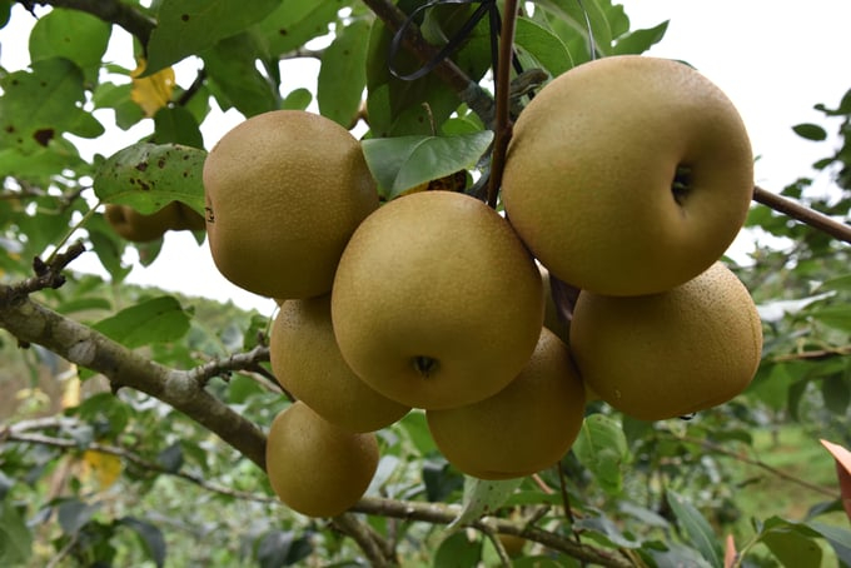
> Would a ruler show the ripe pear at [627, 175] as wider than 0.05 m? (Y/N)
Y
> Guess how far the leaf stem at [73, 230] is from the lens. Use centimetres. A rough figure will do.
Roughly 52 cm
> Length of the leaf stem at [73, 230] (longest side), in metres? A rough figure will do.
Roughly 0.04 m
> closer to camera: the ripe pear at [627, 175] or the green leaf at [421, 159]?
The ripe pear
